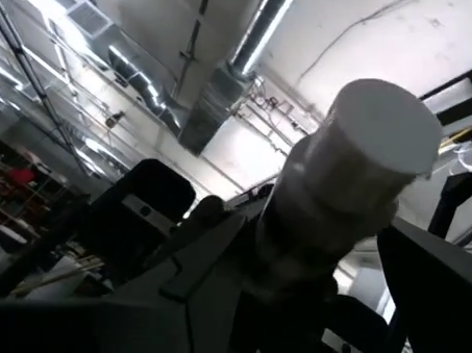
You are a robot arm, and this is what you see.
Q1. Quick one: lateral offset from the jaws to the white cap at (x=378, y=130)? A rough figure will do.
A1. Best guess: 1 cm to the right.

Q2. Are my finger tips less than 2 cm off from the bottle at (x=350, y=176)? Yes or no?
A2. no

Q3. The white cap at (x=378, y=130) - up or down from the tool axis in the wrist image?
A3. Shift up.

